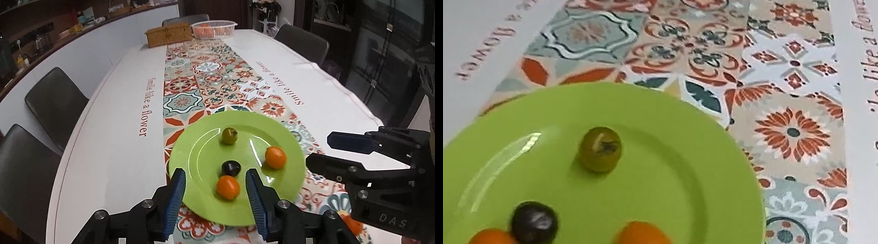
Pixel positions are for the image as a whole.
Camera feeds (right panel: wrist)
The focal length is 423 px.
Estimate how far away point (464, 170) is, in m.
0.277
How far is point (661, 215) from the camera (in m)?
0.250
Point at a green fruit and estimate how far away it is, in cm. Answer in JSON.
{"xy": [599, 149], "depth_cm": 26.3}
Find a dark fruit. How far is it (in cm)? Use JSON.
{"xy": [534, 224], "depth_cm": 23.1}
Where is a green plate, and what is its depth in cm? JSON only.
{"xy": [710, 195], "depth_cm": 24.6}
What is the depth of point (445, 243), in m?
0.241
